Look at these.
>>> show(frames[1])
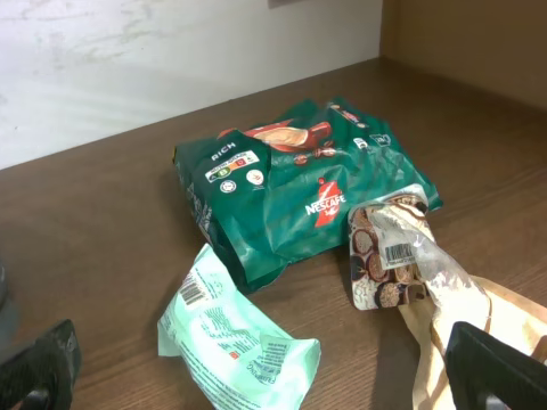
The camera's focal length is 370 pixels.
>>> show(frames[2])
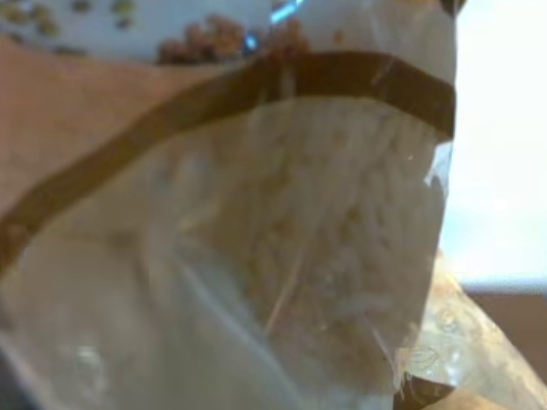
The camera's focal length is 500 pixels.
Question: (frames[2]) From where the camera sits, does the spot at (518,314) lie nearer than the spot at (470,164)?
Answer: no

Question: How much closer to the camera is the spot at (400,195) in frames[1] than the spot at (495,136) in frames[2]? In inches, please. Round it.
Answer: 3 inches

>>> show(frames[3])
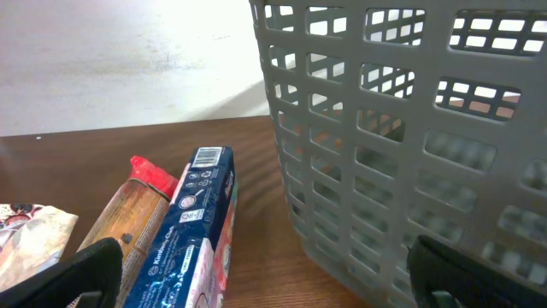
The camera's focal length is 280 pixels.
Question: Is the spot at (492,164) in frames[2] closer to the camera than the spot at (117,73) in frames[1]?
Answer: yes

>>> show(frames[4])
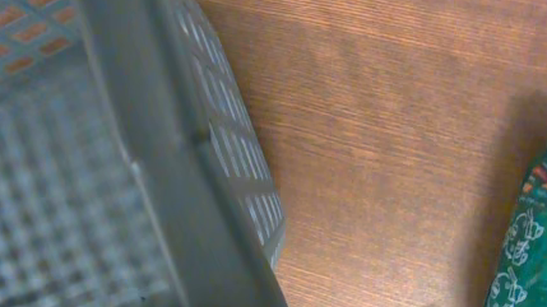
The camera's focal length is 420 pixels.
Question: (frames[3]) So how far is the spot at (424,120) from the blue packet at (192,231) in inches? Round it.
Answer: around 8 inches

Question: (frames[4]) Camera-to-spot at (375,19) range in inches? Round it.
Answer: around 14 inches

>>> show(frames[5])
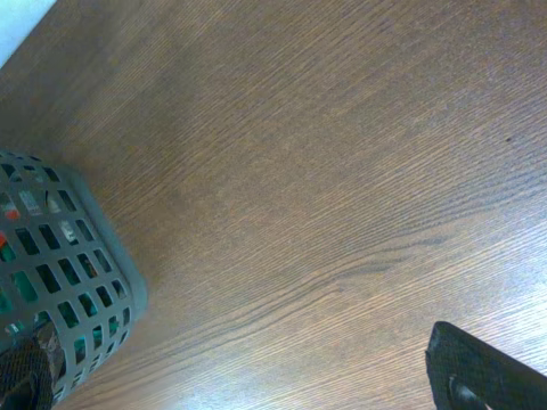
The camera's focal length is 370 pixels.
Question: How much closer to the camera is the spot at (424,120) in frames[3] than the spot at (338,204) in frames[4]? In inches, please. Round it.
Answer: 9 inches

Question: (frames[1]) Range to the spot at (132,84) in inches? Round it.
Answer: around 22 inches

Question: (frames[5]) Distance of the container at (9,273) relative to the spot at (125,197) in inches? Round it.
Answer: around 6 inches

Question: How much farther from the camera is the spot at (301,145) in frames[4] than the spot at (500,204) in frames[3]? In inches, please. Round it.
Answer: 10 inches

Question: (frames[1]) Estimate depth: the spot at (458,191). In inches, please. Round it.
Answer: around 15 inches

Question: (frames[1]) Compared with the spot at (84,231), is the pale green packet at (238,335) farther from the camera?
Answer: no

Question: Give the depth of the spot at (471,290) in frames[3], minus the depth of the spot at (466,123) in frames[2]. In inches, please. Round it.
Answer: -14 inches

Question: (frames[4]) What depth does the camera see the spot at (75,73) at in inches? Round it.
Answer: around 15 inches

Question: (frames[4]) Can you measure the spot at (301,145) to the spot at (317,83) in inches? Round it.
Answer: around 2 inches

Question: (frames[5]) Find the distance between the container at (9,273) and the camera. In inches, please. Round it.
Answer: around 11 inches

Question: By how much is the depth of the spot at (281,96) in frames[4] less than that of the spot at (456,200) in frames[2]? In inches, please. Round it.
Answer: 5 inches

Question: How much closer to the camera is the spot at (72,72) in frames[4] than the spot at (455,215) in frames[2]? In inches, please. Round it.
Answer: 5 inches

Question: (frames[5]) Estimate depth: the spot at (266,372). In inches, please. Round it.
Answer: around 15 inches

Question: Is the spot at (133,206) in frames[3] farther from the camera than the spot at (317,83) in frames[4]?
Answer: no

